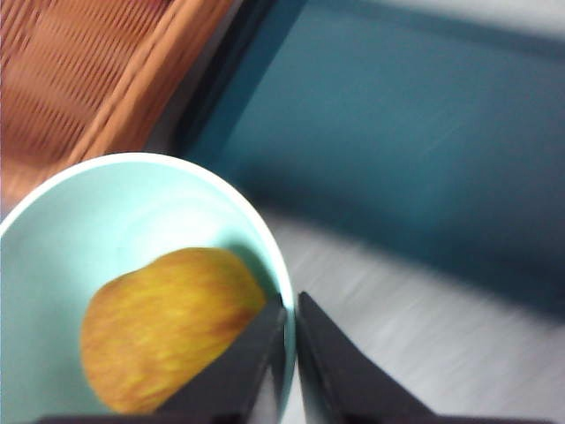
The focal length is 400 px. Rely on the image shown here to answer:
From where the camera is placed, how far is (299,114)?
257mm

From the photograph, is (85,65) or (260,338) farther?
(85,65)

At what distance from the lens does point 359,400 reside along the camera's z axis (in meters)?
0.07

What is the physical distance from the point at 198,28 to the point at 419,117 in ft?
0.51

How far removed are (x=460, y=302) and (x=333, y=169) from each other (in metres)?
0.10

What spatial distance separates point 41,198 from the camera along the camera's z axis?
0.13 meters

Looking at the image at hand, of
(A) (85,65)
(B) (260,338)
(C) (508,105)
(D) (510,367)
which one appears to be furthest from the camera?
(A) (85,65)

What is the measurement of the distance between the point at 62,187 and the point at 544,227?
224 millimetres

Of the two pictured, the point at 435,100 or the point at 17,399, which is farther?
the point at 435,100

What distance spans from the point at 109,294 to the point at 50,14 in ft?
0.93

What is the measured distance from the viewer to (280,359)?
0.341ft

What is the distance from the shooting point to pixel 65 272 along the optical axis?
154 mm

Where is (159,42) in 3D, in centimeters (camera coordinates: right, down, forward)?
(-7.2, -9.3, 22.2)

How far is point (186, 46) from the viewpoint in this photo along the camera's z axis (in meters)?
0.27

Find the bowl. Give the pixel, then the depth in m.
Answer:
[132,212], 0.153 m

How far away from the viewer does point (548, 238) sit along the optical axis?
0.686 feet

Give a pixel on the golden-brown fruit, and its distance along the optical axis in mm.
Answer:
(168,340), 121 mm

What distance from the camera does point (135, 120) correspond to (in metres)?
0.25

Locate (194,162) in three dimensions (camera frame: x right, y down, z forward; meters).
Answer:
(-0.062, -0.031, 0.262)
